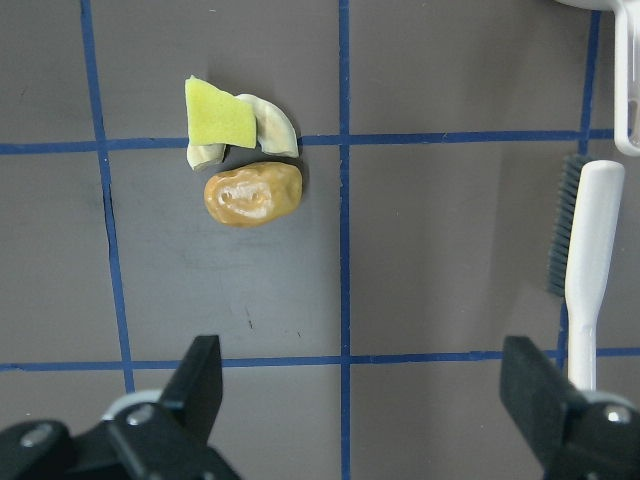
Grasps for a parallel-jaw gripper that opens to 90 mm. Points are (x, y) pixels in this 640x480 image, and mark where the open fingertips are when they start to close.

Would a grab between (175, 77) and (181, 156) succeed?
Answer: No

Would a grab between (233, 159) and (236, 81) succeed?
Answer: Yes

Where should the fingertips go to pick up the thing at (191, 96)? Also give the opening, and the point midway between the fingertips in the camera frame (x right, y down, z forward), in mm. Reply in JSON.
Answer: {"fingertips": [[203, 161], [240, 86]], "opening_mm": 76, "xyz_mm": [-94, -105, 426]}

